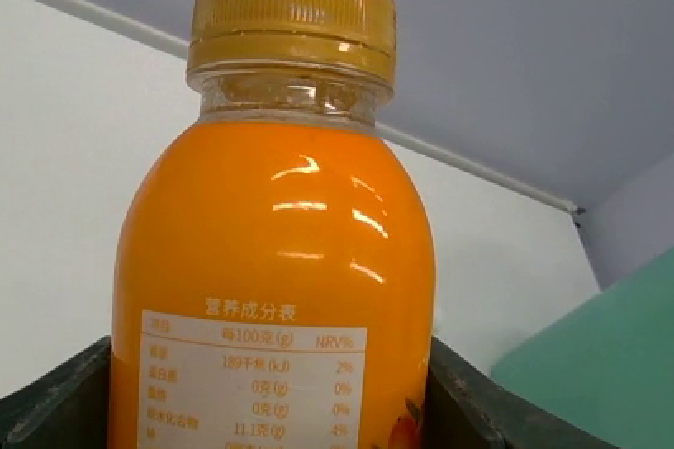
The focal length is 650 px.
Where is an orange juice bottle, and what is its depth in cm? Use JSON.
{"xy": [276, 261], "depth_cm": 9.9}
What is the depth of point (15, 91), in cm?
54.5
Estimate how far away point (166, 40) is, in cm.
68.4
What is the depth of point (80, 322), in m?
0.473
